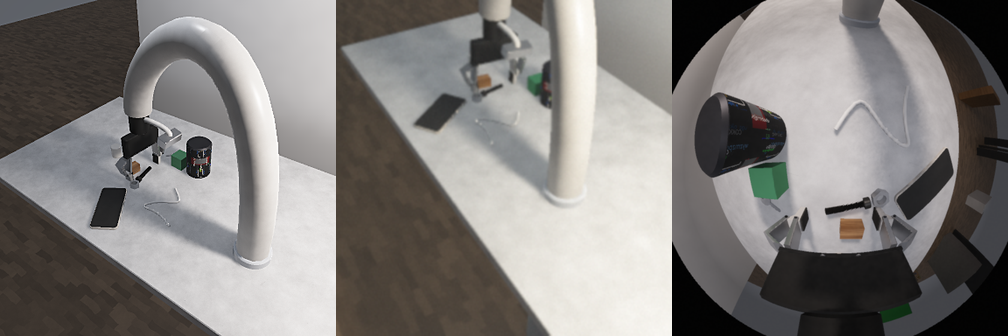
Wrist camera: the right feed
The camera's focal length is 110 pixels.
- the can seen at column 735, row 135 camera range: 5.5 cm
- the surface at column 891, row 145 depth estimate: 15.7 cm
- viewer distance to the block seen at column 851, row 228: 15.6 cm
- the key seen at column 768, row 202 vs the cube seen at column 768, row 180 nearer camera: The cube
